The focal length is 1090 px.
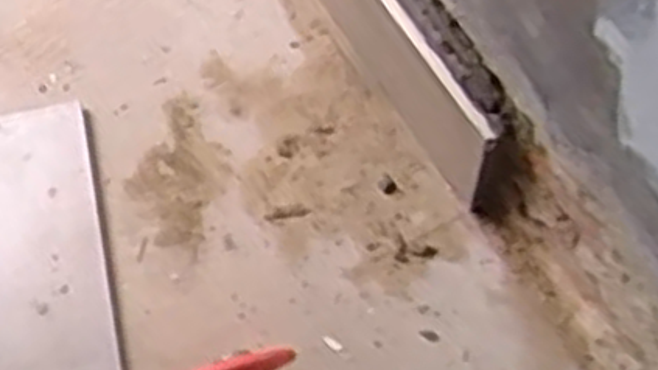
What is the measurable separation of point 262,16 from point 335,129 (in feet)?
0.385

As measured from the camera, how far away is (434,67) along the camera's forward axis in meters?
0.723

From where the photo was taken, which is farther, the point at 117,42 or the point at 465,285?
the point at 117,42

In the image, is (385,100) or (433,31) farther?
(385,100)

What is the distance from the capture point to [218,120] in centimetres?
80.9

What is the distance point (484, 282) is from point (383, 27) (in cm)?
18.9

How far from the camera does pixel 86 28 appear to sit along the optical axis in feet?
2.777

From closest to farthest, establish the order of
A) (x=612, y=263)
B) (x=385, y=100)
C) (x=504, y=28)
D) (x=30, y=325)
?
1. (x=504, y=28)
2. (x=612, y=263)
3. (x=30, y=325)
4. (x=385, y=100)

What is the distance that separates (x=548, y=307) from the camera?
2.416 ft

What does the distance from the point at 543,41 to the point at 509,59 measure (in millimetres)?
56

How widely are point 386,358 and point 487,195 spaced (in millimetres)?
136

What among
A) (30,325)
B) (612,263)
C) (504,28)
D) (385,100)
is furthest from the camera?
(385,100)

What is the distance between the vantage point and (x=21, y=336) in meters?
0.719

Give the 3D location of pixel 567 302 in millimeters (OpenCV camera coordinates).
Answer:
(157, 77, 733)

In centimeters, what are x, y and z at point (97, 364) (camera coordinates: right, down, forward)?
(-15.2, 11.8, 71.1)

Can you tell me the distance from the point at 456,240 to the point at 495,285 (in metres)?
0.043

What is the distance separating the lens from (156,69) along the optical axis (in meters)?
0.826

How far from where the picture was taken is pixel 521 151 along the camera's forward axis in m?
0.705

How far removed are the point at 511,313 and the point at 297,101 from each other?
0.221 m

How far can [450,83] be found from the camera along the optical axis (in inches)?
28.24

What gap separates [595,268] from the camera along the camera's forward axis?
0.687 metres

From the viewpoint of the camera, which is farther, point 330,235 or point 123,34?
point 123,34

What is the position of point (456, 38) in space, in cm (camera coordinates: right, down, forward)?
(8.2, -9.5, 70.9)
